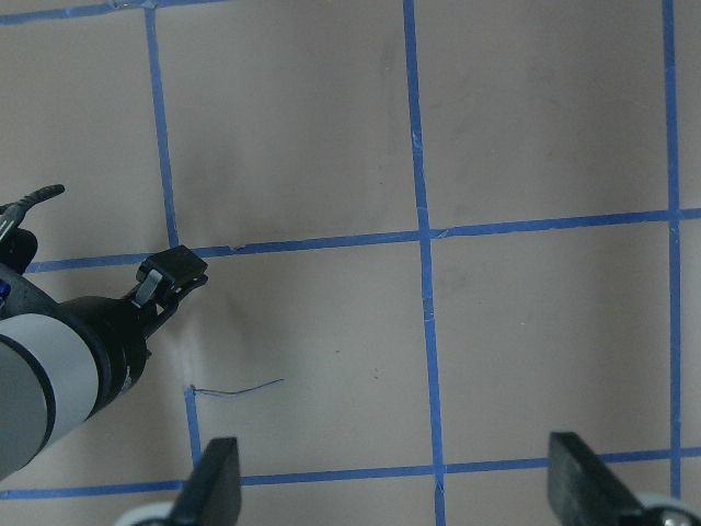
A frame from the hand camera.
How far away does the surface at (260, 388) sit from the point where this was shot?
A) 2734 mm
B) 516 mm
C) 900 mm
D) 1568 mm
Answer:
B
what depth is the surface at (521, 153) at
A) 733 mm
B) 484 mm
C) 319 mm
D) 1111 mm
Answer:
B
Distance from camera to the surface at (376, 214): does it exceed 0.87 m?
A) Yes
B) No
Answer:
B
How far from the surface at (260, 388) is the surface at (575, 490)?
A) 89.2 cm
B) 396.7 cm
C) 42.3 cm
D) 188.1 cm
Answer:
C
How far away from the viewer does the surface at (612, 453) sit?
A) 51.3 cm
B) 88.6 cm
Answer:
A
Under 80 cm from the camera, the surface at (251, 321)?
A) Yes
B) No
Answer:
A
